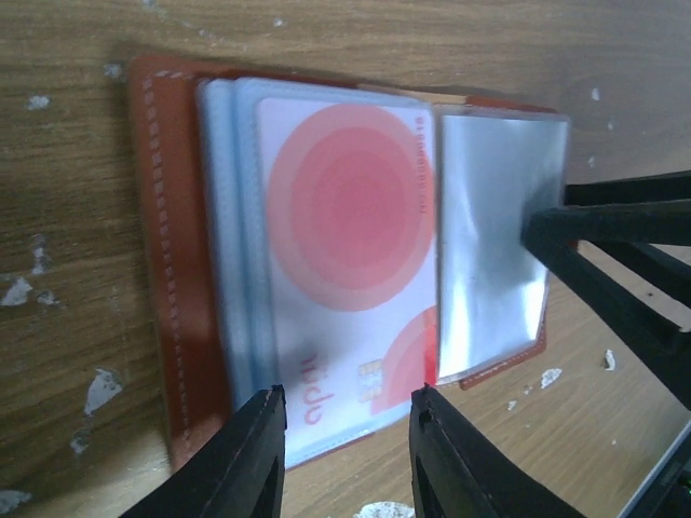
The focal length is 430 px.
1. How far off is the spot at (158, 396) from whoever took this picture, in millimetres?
98 mm
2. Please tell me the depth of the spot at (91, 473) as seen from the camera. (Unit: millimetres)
91 mm
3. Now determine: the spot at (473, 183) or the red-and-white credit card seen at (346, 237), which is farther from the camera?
the spot at (473, 183)
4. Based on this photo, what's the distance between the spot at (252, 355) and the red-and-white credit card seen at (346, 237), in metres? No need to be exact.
0.04 m
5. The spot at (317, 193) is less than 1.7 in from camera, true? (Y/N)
N
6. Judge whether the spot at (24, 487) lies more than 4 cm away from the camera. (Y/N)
Y
